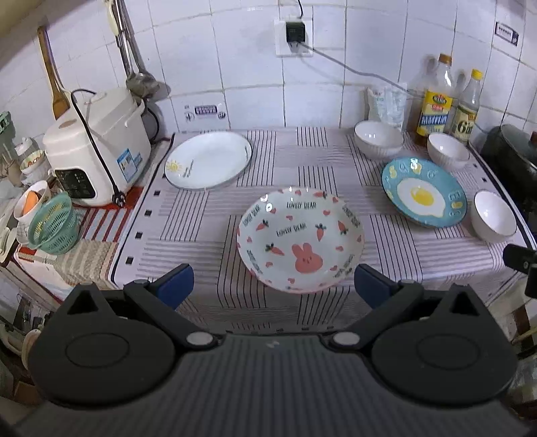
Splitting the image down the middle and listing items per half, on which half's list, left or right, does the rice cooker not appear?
right
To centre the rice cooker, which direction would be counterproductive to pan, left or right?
right
